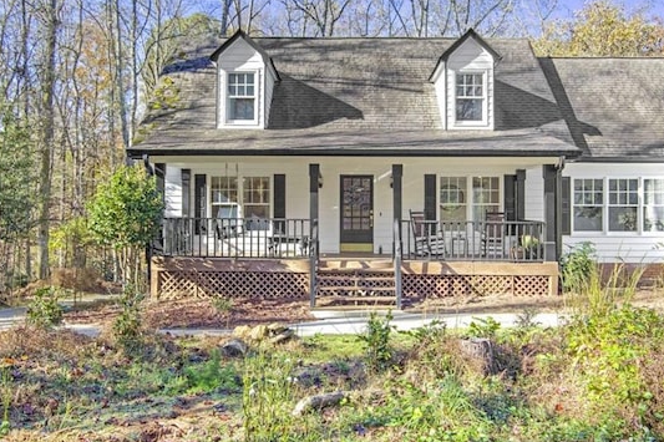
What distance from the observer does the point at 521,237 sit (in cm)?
1266

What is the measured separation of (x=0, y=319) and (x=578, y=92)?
50.4 ft

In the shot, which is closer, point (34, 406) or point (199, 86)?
point (34, 406)

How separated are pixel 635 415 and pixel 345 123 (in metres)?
9.96

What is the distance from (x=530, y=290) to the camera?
38.1 ft

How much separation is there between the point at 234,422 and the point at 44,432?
153cm

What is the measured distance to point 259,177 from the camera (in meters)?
13.9

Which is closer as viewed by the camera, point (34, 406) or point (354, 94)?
point (34, 406)

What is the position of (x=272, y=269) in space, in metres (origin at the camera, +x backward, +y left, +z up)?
(-11.56, 1.30, -1.06)

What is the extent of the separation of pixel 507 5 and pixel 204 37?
58.6 ft

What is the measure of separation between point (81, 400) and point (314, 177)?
760 cm

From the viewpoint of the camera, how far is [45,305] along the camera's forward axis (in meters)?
8.17

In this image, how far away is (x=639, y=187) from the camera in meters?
13.8

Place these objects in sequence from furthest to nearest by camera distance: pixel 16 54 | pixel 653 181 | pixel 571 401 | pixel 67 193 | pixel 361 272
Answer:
pixel 67 193
pixel 16 54
pixel 653 181
pixel 361 272
pixel 571 401

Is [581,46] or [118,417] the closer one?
[118,417]

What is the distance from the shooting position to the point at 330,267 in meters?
11.6

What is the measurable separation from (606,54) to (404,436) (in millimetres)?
24942

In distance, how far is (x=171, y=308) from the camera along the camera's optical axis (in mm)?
10504

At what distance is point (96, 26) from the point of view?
78.8 ft

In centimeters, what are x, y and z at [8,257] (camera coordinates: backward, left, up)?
(-1360, 822, -92)

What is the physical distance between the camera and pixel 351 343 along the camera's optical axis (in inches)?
292

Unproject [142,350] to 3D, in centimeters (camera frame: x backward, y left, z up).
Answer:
(-661, 234, -160)

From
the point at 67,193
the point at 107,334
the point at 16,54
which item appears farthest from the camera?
the point at 67,193
